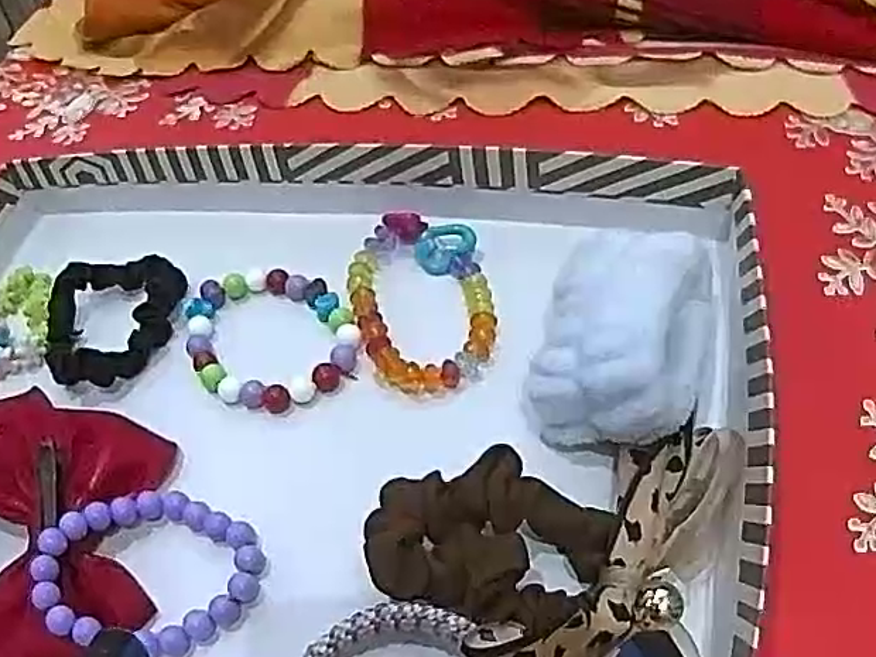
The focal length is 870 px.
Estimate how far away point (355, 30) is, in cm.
42.1
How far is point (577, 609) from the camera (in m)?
0.226
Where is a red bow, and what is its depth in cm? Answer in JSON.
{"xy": [105, 458], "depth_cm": 28.9}
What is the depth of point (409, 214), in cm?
32.4
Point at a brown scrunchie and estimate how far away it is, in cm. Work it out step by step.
Location: (442, 541)
Endpoints: (381, 503), (606, 564)
Apparent size = √((606 − 381)² + (564 − 503)²) = 233 px
True size ≈ 6.9 cm
Distance = focal length × true size ÷ apparent size = 870 × 6.9 ÷ 233 = 25.8 cm
